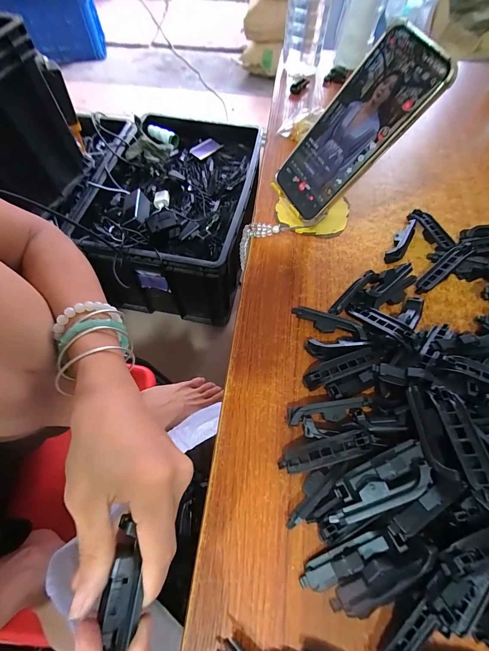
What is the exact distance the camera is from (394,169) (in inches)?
17.10

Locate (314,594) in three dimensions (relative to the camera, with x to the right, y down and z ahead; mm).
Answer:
(49, 186, 206)

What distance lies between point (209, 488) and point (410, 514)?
0.14m

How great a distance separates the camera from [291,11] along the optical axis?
1.678 ft

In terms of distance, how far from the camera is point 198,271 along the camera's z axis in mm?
739

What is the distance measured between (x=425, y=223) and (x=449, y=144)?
23.3 cm

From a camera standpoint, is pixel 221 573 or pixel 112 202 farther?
pixel 112 202

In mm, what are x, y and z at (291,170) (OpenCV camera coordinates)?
(53, -178, 342)

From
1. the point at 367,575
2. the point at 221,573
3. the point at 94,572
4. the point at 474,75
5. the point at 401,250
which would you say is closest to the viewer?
the point at 94,572

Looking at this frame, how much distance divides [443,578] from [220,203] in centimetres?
88.7

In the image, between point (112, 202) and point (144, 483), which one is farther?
point (112, 202)

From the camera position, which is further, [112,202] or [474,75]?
[112,202]

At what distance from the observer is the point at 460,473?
195 millimetres

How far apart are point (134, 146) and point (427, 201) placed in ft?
2.77

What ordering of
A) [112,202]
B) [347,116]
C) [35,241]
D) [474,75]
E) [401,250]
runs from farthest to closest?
[112,202] → [474,75] → [401,250] → [347,116] → [35,241]

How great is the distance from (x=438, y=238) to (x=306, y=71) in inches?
17.95

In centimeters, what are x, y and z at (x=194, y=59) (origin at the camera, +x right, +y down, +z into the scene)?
(-31.5, -169.2, 189.5)

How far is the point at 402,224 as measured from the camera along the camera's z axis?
382 mm

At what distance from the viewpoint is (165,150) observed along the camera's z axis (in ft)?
3.10

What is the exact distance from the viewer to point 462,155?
1.534ft

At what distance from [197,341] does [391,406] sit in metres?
0.75

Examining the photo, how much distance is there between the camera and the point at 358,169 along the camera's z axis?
29.4 cm

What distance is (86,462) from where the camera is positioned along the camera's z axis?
165 millimetres
